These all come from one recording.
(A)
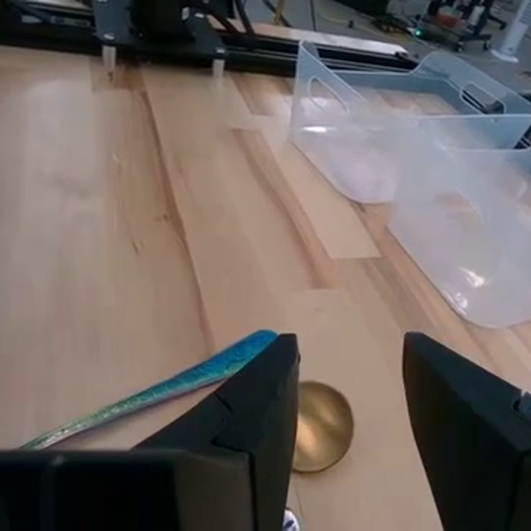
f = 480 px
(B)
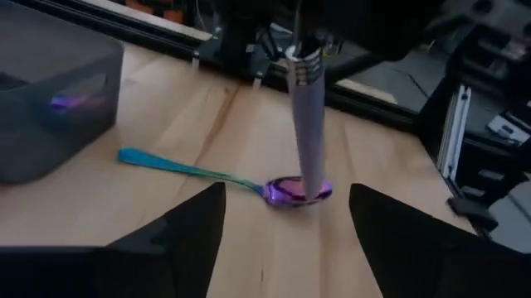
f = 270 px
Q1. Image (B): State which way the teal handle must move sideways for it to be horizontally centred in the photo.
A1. right

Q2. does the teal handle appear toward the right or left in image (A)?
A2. left

